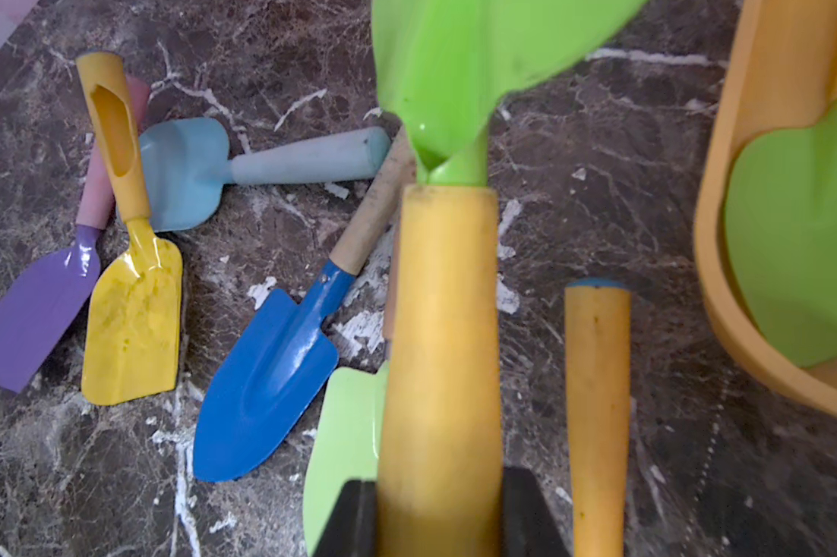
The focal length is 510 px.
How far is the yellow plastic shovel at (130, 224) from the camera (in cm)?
29.0
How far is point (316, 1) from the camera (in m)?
0.368
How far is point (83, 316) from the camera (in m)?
0.330
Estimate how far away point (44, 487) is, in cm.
29.2
